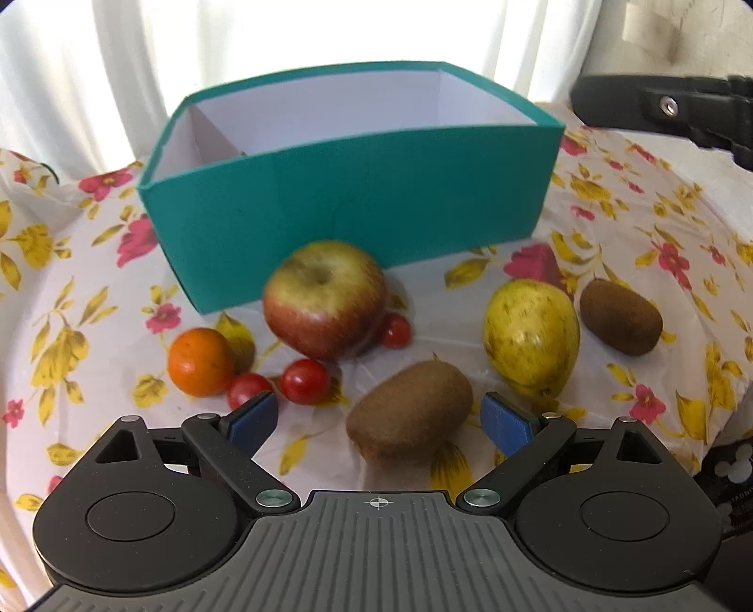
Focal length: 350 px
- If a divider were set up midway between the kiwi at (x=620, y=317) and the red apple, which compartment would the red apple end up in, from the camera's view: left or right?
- Left.
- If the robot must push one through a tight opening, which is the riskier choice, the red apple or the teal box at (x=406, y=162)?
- The teal box.
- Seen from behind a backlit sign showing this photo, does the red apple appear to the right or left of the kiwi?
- Right.
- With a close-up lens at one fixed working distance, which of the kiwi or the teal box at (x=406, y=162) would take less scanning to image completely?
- The kiwi.
